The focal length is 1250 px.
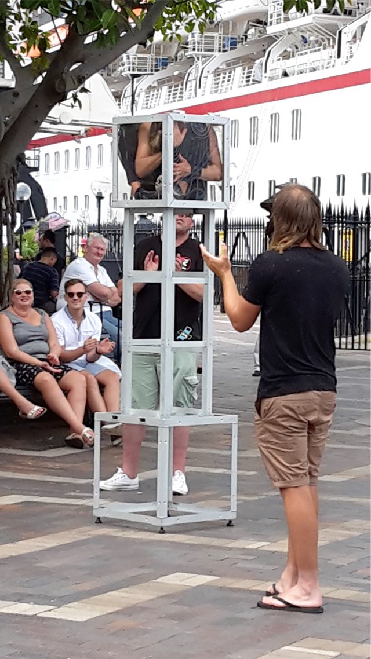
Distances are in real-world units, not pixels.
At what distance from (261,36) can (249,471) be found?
44.9 m

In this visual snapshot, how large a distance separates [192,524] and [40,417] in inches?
167

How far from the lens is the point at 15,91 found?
432 inches

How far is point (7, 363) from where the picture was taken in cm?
976

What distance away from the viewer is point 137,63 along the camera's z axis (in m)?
56.8

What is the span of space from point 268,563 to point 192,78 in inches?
1939

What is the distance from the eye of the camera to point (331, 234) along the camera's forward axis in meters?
21.3

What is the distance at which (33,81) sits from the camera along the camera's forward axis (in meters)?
11.1

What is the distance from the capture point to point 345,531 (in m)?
6.73

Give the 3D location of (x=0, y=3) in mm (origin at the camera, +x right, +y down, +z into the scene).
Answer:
(-1564, -2759, 10531)

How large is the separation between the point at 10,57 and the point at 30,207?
677 inches

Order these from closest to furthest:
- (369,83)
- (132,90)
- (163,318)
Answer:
(163,318)
(132,90)
(369,83)

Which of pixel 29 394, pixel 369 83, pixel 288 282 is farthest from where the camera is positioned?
pixel 369 83

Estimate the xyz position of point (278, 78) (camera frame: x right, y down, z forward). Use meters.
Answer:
(3.52, -9.50, 47.16)

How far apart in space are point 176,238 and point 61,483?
1.91 m

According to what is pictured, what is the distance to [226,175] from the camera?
22.8 feet

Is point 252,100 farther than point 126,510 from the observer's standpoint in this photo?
Yes

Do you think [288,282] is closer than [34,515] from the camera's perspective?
Yes

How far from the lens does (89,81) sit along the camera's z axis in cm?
1814

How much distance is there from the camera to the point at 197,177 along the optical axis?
22.6ft

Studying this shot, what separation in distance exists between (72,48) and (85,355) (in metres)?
2.54

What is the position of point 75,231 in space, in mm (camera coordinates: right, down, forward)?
(-3257, -2881, 36781)

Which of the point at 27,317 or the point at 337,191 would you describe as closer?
the point at 27,317
